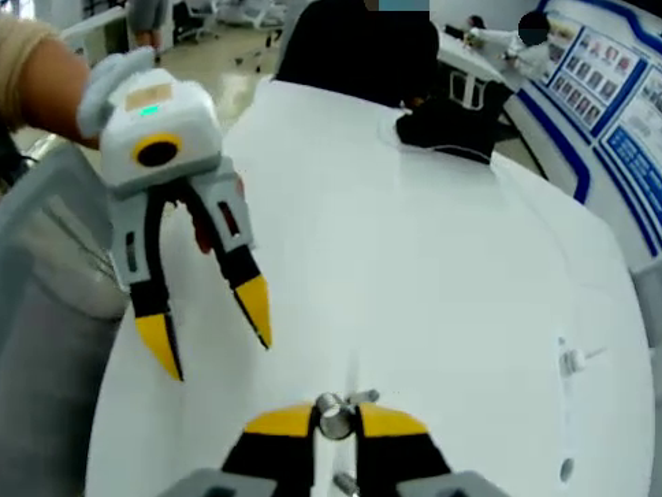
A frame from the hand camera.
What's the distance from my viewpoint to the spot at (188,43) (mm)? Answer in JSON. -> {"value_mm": 2557}
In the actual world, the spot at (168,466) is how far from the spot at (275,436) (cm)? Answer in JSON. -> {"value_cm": 20.7}
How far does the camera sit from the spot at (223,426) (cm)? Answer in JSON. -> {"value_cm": 20.4}
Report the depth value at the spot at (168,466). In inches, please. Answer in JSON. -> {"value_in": 6.6}
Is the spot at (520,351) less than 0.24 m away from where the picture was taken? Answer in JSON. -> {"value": false}
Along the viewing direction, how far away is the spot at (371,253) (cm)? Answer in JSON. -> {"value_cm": 34.4}
